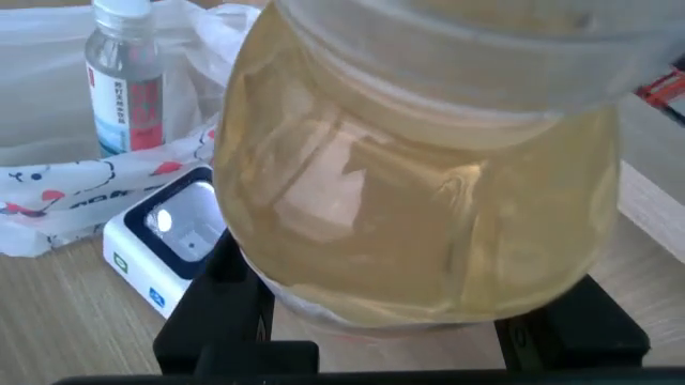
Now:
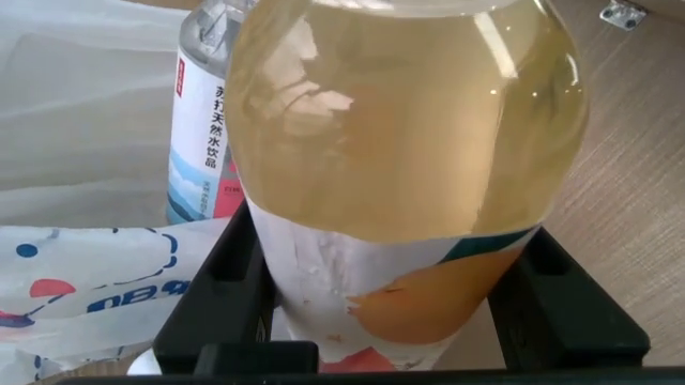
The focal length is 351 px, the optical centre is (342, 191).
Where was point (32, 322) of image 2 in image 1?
[45, 214]
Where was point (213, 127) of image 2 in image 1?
[118, 102]
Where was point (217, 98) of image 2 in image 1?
[116, 88]
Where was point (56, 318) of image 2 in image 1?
[57, 210]
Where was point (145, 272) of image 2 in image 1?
[99, 181]
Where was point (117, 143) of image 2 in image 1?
[49, 110]
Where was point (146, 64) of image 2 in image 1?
[56, 51]
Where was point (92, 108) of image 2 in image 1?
[23, 87]
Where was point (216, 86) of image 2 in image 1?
[114, 82]
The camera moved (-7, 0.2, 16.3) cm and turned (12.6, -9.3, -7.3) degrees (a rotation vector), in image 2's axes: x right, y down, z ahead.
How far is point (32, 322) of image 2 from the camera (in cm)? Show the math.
In image 1: (45, 214)
Lens distortion: small
Without the rotation = (45, 214) rotated by (-12.6, 9.3, 7.3) degrees = (121, 255)
Disparity in x = 121 - 32 = 89 px
Pixels from centre = 121 - 342 = -221 px
Depth = (focal length * move right - pixels from centre * move ahead) / disparity = (351 * (-7) - (-221) * 16.3) / 89 = (-2457 - (-3602.3)) / 89 = 1145.3 / 89 = 12.9 cm
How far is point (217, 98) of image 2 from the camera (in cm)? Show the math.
In image 1: (116, 88)
Lens distortion: small
Without the rotation = (116, 88) rotated by (-12.6, 9.3, 7.3) degrees = (205, 152)
Disparity in y = 152 - 98 = 54 px
Pixels from centre = 152 - 191 = -39 px
Depth = (focal length * move down - pixels from centre * move ahead) / disparity = (351 * 0.2 - (-39) * 16.3) / 54 = (70.2 - (-635.7)) / 54 = 705.9 / 54 = 13.1 cm
